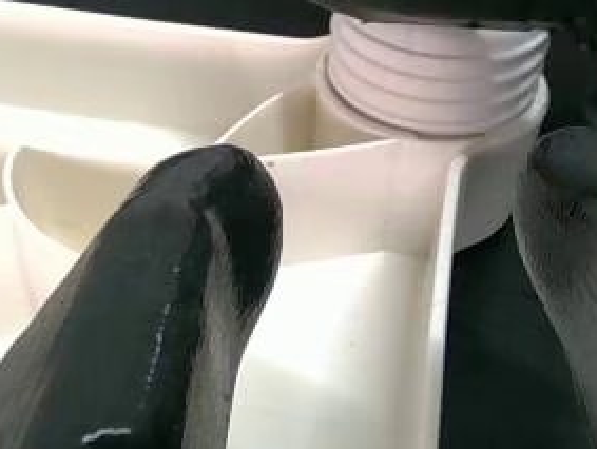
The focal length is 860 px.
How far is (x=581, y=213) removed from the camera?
82 mm

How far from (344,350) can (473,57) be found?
0.066m

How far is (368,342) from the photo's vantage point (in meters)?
0.179

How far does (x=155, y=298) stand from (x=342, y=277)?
0.415ft

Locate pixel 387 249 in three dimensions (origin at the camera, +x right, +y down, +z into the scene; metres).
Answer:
(0.020, 0.006, 0.196)

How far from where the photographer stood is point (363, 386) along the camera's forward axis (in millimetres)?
172

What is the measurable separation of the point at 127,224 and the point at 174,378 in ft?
0.069

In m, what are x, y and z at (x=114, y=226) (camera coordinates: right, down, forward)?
(-0.017, 0.000, 0.078)

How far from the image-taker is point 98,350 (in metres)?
0.063

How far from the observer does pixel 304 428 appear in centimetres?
16.6

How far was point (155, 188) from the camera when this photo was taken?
8.8 centimetres

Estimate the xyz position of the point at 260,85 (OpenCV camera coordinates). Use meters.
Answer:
(-0.010, -0.036, 0.215)

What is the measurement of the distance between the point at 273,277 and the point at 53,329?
0.141 feet

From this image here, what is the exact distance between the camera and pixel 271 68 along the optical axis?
0.211 meters

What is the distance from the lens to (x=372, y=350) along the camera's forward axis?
0.178 metres

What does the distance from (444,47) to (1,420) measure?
0.427ft

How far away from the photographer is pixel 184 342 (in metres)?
0.064

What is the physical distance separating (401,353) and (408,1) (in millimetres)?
76
